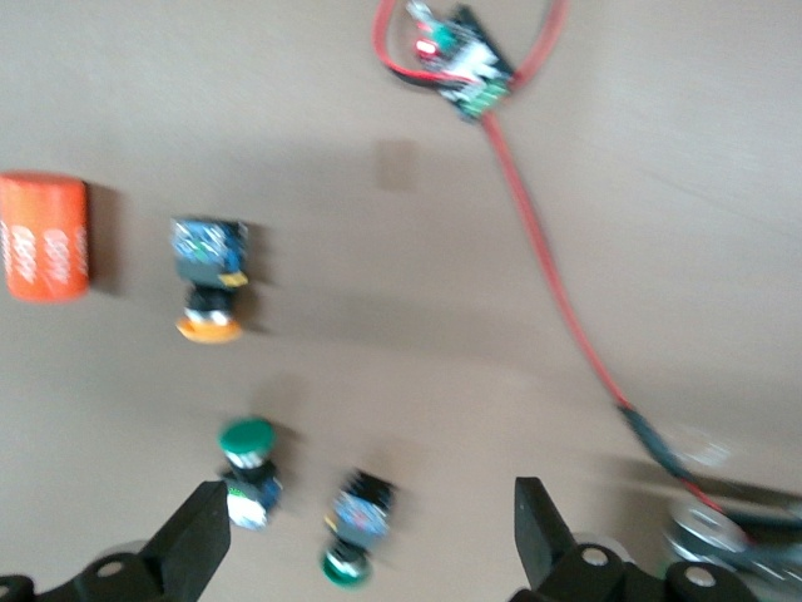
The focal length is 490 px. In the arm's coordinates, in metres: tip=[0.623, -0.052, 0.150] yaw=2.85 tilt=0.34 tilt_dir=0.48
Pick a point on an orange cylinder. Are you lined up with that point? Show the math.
Orange cylinder: at (43, 206)
Spot straight below the gripper: (448, 327)
Offset right in the image ~ -0.260 m
Offset up in the image ~ 0.080 m
Image right, in the arm's axes = (cos(yaw), sin(yaw)) = (cos(2.85), sin(2.85)) = (-0.958, 0.287)
Image up, in the arm's axes = (-sin(yaw), cos(yaw)) = (-0.287, -0.958)
Move = offset right * image right + offset up * image up = -0.260 * (-0.958, 0.287) + 0.080 * (-0.287, -0.958) = (0.226, -0.151) m
Target = tip + move = (0.623, -0.052) + (0.226, -0.151) = (0.849, -0.203) m
Length of the move = sqrt(0.226**2 + (-0.151)**2) = 0.272 m
Lined up (within 0.02 m)? 0.272 >= 0.02, so no
